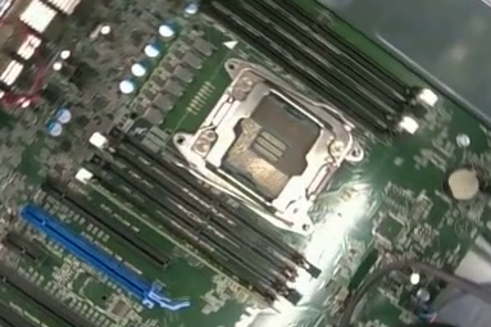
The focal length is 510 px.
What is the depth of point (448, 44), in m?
0.268
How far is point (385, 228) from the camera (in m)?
0.320
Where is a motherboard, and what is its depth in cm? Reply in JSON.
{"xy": [217, 154], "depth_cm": 30.9}
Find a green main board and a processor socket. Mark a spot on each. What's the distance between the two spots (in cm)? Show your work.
Green main board: at (385, 208), depth ≈ 32.0 cm
Processor socket: at (268, 146), depth ≈ 31.5 cm
Offset in the image plane ≈ 8.5 cm
Depth offset = 32.0 − 31.5 = 0.5 cm
Distance = √(offset in the image plane² + depth offset²) = √(8.5² + 0.5²) = 8.5 cm
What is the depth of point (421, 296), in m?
0.321
